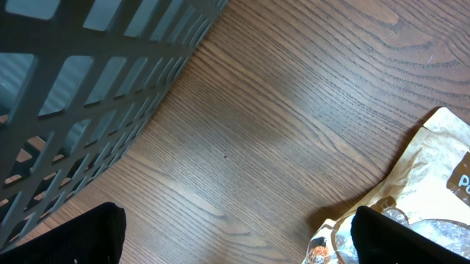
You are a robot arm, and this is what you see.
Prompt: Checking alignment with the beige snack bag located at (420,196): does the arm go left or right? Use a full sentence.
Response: The beige snack bag located at (420,196) is positioned to the gripper's right.

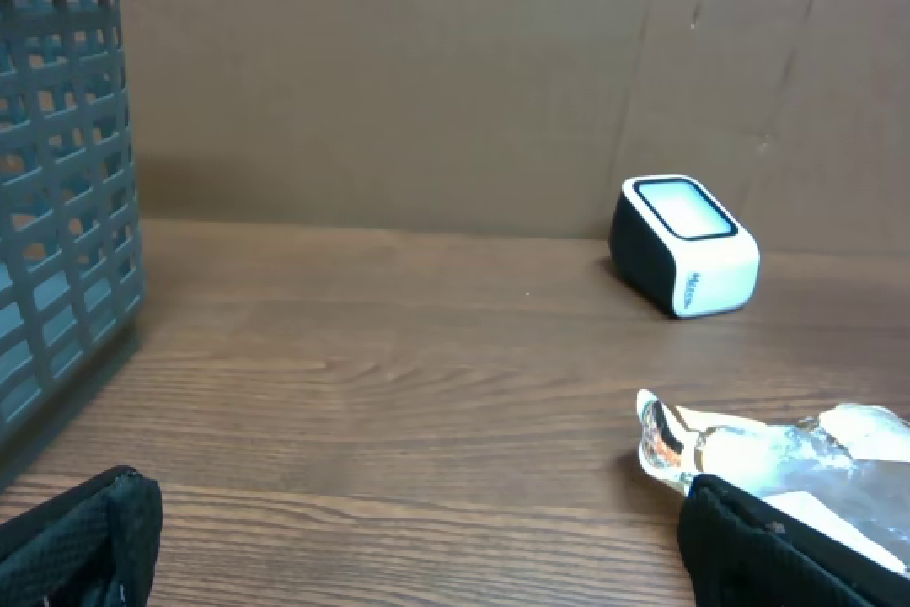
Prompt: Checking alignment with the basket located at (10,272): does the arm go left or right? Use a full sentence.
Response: The basket located at (10,272) is positioned to the gripper's left.

